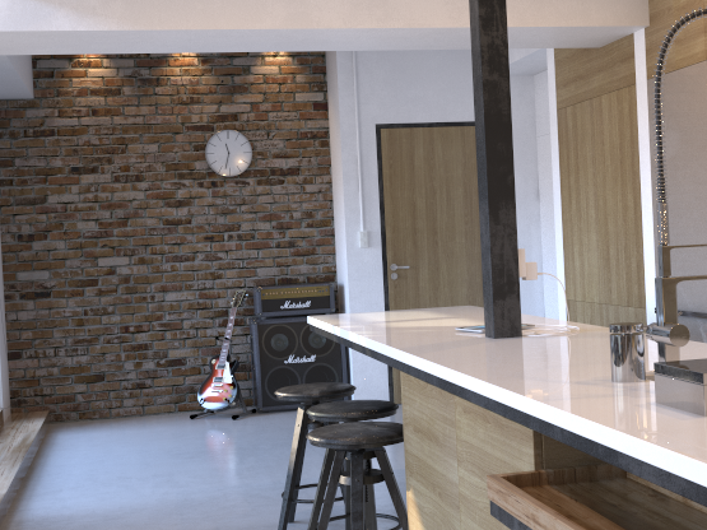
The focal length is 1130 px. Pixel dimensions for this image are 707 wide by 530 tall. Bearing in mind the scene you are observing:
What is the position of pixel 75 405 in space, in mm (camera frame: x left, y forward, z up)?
(2089, 8577, -1060)

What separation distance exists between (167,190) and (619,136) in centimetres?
392

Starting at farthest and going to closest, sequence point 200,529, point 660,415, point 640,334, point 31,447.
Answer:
point 31,447
point 200,529
point 640,334
point 660,415

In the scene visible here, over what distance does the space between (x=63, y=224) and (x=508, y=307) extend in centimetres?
550

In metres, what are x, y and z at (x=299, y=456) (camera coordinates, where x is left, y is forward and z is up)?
(0.23, 4.85, -0.82)

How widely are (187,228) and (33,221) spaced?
3.72ft

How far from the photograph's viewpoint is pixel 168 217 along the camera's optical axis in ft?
28.5

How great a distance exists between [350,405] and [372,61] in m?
4.68

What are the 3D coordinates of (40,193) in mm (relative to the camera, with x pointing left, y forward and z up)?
(2338, 8512, 538)

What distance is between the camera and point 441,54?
8.61m

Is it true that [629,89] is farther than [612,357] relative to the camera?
Yes

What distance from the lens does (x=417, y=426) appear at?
341cm

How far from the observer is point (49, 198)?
852 cm

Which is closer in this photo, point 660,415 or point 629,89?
point 660,415

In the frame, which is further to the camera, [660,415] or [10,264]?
[10,264]

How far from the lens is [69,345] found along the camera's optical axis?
856 centimetres

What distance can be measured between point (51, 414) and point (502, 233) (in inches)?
223

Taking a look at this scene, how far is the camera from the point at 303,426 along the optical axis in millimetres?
4864

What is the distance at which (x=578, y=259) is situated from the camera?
261 inches

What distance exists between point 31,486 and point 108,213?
2835 mm

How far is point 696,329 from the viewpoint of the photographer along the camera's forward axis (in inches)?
208

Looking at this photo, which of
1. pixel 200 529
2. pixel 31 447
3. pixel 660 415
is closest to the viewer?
pixel 660 415

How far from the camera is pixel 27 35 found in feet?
16.8
